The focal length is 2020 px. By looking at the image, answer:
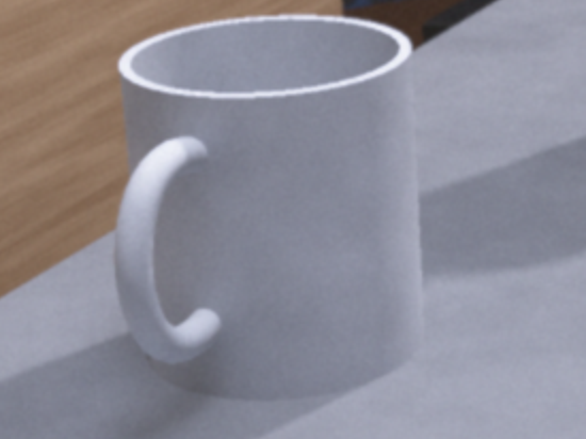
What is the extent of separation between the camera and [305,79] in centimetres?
63.3

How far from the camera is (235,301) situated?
57.4cm

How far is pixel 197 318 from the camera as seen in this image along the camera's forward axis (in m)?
0.57

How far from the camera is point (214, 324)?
0.58 m

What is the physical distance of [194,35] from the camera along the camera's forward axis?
62.2 cm

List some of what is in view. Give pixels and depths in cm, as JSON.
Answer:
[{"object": "mug", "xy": [271, 207], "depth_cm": 56.2}]
